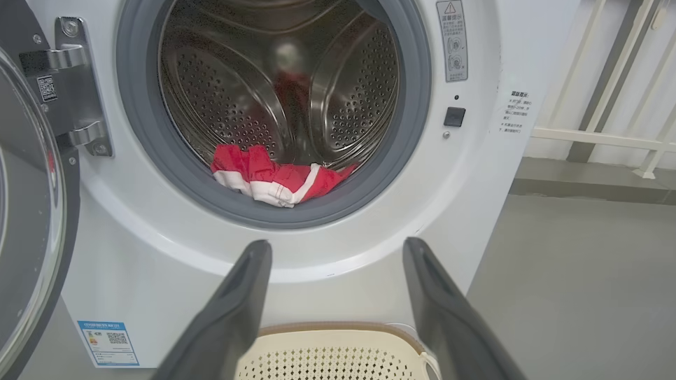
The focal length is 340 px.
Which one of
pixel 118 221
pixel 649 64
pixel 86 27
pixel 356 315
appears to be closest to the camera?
pixel 86 27

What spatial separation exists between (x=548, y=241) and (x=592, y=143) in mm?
695

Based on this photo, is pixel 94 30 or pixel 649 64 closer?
pixel 94 30

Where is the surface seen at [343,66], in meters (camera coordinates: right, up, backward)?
(0.011, 0.234, -0.648)

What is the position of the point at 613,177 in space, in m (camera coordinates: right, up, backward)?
(1.133, 0.052, -1.379)

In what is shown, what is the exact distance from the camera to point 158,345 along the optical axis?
514 millimetres

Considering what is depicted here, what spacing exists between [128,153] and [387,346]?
445mm

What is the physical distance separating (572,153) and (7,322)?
1.813 meters

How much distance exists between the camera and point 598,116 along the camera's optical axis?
135.1cm

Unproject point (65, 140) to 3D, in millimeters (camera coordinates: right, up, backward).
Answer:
(-265, 48, -322)

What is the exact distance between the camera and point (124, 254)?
1.396 feet

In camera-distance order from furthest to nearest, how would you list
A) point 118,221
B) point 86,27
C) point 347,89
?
point 347,89
point 118,221
point 86,27

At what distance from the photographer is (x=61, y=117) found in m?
0.309

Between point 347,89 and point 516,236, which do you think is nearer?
point 347,89

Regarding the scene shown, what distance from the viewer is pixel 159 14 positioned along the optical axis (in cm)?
32.5

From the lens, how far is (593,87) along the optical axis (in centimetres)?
132.6

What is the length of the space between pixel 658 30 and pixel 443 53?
1.368 meters

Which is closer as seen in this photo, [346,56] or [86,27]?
[86,27]

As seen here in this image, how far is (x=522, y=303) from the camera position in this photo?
0.798 metres

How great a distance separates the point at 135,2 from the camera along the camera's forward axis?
312 millimetres

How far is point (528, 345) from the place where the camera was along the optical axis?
2.261ft

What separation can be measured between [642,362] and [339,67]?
0.854 meters

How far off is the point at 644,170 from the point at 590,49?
584mm
